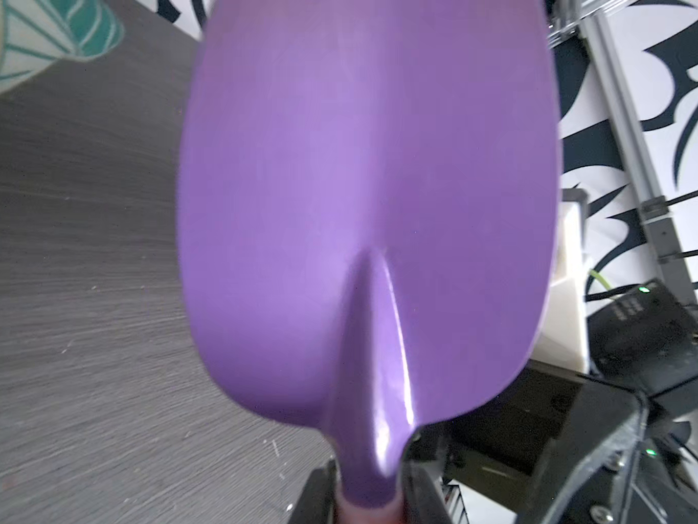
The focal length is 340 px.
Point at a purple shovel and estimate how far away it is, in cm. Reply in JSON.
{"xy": [369, 193], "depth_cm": 5.5}
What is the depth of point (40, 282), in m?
0.223
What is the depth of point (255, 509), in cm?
32.0
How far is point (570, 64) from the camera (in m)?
0.619
